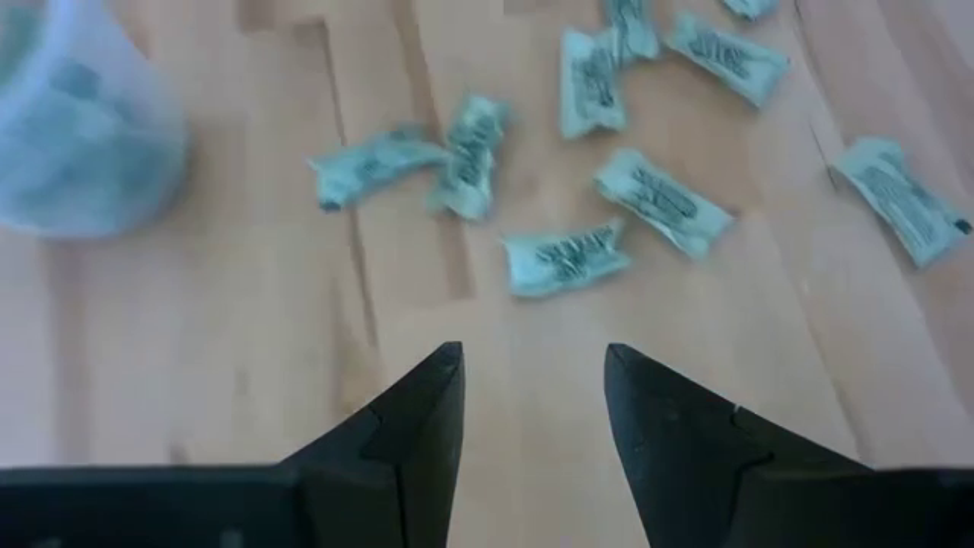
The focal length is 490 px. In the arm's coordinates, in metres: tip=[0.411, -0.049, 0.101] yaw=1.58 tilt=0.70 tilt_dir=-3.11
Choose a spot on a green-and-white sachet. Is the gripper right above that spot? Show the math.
Green-and-white sachet: pixel (461, 192)
Where the gripper would land: (522, 405)
Error right in the picture ≈ -0.025 m
Error up in the picture ≈ 0.087 m
Picture right, in the arm's axes = (cos(yaw), sin(yaw)) = (cos(1.58), sin(1.58)) = (-0.009, 1.000)
Picture up, in the arm's axes = (-sin(yaw), cos(yaw)) = (-1.000, -0.009)
Move = error right · picture right + error up · picture up = -0.025 · (-0.009, 1.000) + 0.087 · (-1.000, -0.009) = (-0.087, -0.026) m
Target = tip + move = (0.411, -0.049) + (-0.087, -0.026) = (0.324, -0.075) m
Distance to move = √((-0.087)² + (-0.026)²) = 0.091 m
Lined up (within 0.02 m)? 0.091 ≥ 0.02, so no
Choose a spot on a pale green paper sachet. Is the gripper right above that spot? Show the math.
Pale green paper sachet: pixel (559, 264)
Where the gripper would land: (522, 405)
Error right in the picture ≈ 0.014 m
Error up in the picture ≈ 0.054 m
Picture right, in the arm's axes = (cos(yaw), sin(yaw)) = (cos(1.58), sin(1.58)) = (-0.009, 1.000)
Picture up, in the arm's axes = (-sin(yaw), cos(yaw)) = (-1.000, -0.009)
Move = error right · picture right + error up · picture up = 0.014 · (-0.009, 1.000) + 0.054 · (-1.000, -0.009) = (-0.054, 0.014) m
Target = tip + move = (0.411, -0.049) + (-0.054, 0.014) = (0.357, -0.035) m
Distance to move = √((-0.054)² + 0.014²) = 0.056 m
Lined up (within 0.02 m)? 0.056 ≥ 0.02, so no
